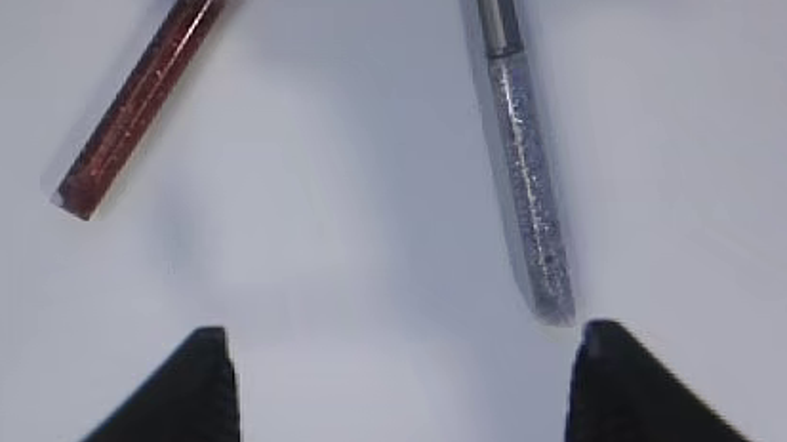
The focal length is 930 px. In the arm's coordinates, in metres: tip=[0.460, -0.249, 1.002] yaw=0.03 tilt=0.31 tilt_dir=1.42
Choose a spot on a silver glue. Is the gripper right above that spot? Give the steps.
Silver glue: pixel (524, 141)
Where the gripper would land: (356, 151)
Offset right in the picture ≈ 0.058 m
Offset up in the picture ≈ 0.003 m
Picture right, in the arm's axes = (cos(yaw), sin(yaw)) = (cos(0.03), sin(0.03)) = (1.000, 0.030)
Picture up, in the arm's axes = (-sin(yaw), cos(yaw)) = (-0.030, 1.000)
Move = offset right · picture right + offset up · picture up = 0.058 · (1.000, 0.030) + 0.003 · (-0.030, 1.000) = (0.058, 0.005) m
Goal = tip + move = (0.460, -0.249) + (0.058, 0.005) = (0.518, -0.244) m
Distance to move = √(0.058² + 0.005²) = 0.058 m
Lined up (within 0.02 m)? 0.058 ≥ 0.02, so no
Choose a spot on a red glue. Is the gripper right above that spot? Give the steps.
Red glue: pixel (170, 77)
Where the gripper would land: (356, 151)
Offset right in the picture ≈ -0.062 m
Offset up in the picture ≈ 0.027 m
Picture right, in the arm's axes = (cos(yaw), sin(yaw)) = (cos(0.03), sin(0.03)) = (1.000, 0.030)
Picture up, in the arm's axes = (-sin(yaw), cos(yaw)) = (-0.030, 1.000)
Move = offset right · picture right + offset up · picture up = -0.062 · (1.000, 0.030) + 0.027 · (-0.030, 1.000) = (-0.063, 0.025) m
Goal = tip + move = (0.460, -0.249) + (-0.063, 0.025) = (0.397, -0.224) m
Distance to move = √((-0.063)² + 0.025²) = 0.068 m
Lined up (within 0.02 m)? 0.068 ≥ 0.02, so no
